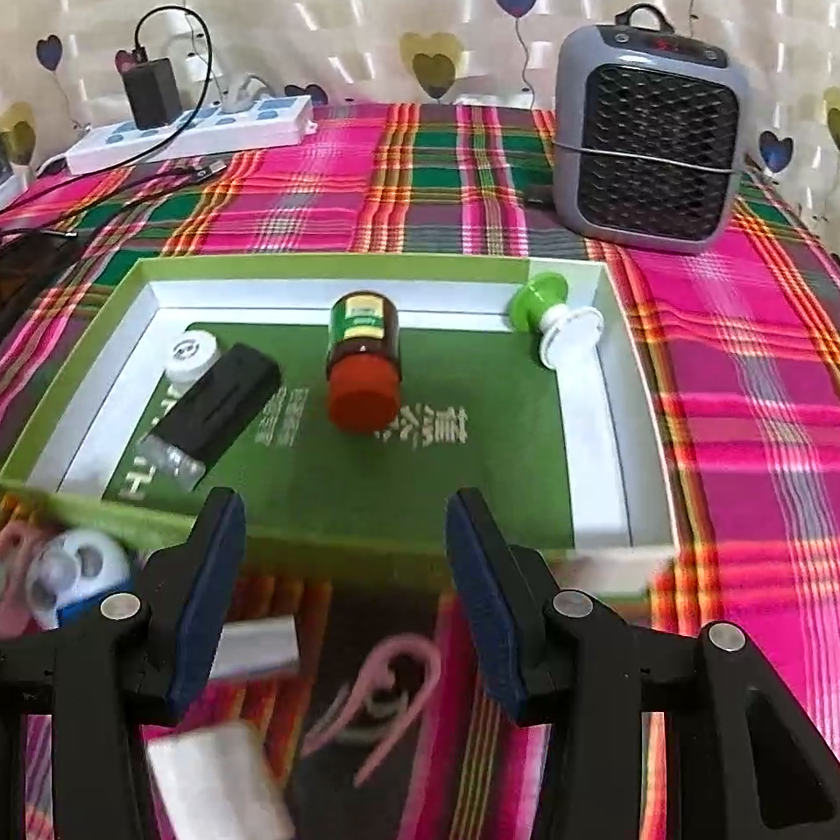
If the image is split into two equal columns numbered 0 and 1 from the right, which holds the black block @ 218,408, column 0 or column 1?
=> column 1
Which direction, left or right, should a viewer glance to move from the red-capped bottle @ 363,360 over to the black block @ 218,408 in this picture?
=> left
